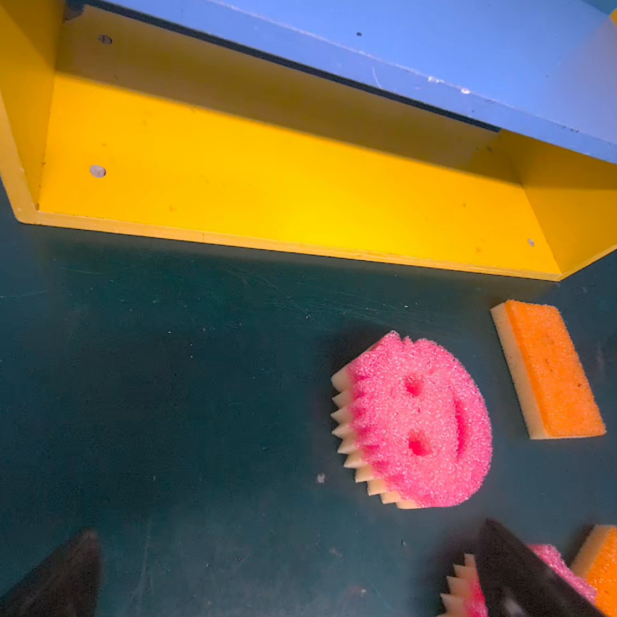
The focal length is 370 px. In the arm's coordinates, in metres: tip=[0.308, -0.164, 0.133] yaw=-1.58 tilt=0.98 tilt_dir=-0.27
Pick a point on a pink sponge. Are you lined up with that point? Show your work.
Pink sponge: at (414, 421)
Going straight down, the gripper lands at: (198, 536)
Error right in the picture ≈ 0.118 m
Error up in the picture ≈ 0.057 m
Picture right, in the arm's axes = (cos(yaw), sin(yaw)) = (cos(-1.58), sin(-1.58)) = (-0.009, -1.000)
Picture up, in the arm's axes = (-sin(yaw), cos(yaw)) = (1.000, -0.009)
Move = error right × picture right + error up × picture up = 0.118 × (-0.009, -1.000) + 0.057 × (1.000, -0.009) = (0.056, -0.119) m
Target = tip + move = (0.308, -0.164) + (0.056, -0.119) = (0.364, -0.283) m
Distance to move = √(0.056² + (-0.119)²) = 0.132 m
Lined up (within 0.02 m)? 0.132 ≥ 0.02, so no
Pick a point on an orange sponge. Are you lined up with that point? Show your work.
Orange sponge: at (558, 405)
Going straight down, the gripper lands at: (198, 536)
Error right in the picture ≈ 0.284 m
Error up in the picture ≈ 0.087 m
Picture right, in the arm's axes = (cos(yaw), sin(yaw)) = (cos(-1.58), sin(-1.58)) = (-0.009, -1.000)
Picture up, in the arm's axes = (-sin(yaw), cos(yaw)) = (1.000, -0.009)
Move = error right × picture right + error up × picture up = 0.284 × (-0.009, -1.000) + 0.087 × (1.000, -0.009) = (0.084, -0.285) m
Target = tip + move = (0.308, -0.164) + (0.084, -0.285) = (0.392, -0.449) m
Distance to move = √(0.084² + (-0.285)²) = 0.297 m
Lined up (within 0.02 m)? 0.297 ≥ 0.02, so no
